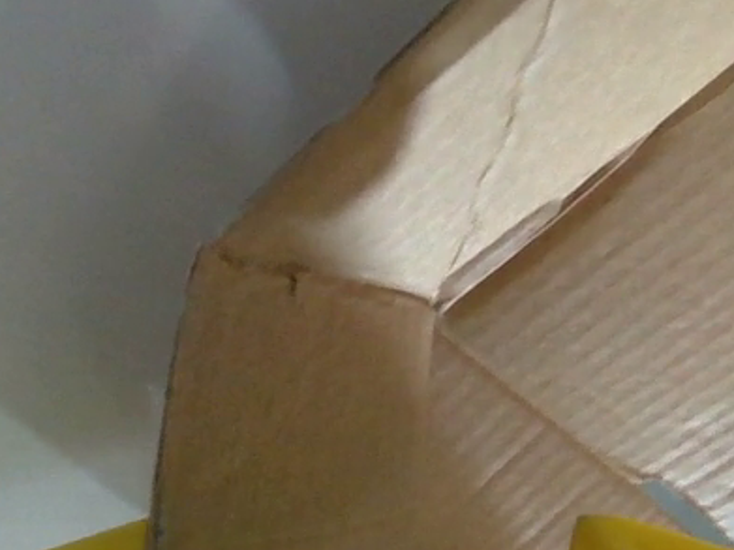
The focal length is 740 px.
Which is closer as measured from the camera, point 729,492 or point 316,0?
point 316,0

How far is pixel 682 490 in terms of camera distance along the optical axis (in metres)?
0.13

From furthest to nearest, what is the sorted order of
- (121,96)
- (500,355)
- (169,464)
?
(500,355)
(121,96)
(169,464)

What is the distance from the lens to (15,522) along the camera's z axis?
103 mm

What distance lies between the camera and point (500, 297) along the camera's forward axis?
0.349ft

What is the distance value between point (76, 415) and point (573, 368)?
0.07 meters

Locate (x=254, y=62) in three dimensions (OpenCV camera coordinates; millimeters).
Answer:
(-14, -27, 93)

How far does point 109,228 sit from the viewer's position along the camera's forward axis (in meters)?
0.09

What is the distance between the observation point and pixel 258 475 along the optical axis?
7.4cm

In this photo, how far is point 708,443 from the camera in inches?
4.84

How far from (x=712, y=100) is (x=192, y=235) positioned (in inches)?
2.81

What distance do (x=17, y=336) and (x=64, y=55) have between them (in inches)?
1.42

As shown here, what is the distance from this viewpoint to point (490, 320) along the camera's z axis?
4.25 inches

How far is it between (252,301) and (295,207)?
0.01m

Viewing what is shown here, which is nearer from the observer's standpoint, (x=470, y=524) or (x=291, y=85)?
(x=291, y=85)

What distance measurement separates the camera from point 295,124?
0.10m

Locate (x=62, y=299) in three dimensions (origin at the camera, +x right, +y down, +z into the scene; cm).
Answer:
(-3.9, 0.3, 9.5)

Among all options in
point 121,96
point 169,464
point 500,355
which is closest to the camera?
point 169,464

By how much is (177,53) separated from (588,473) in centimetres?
9.1

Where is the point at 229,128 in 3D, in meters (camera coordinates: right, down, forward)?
(-0.018, -0.019, 0.095)

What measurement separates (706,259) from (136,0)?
8.5 cm

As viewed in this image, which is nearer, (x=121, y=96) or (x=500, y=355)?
(x=121, y=96)

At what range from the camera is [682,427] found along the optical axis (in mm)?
121
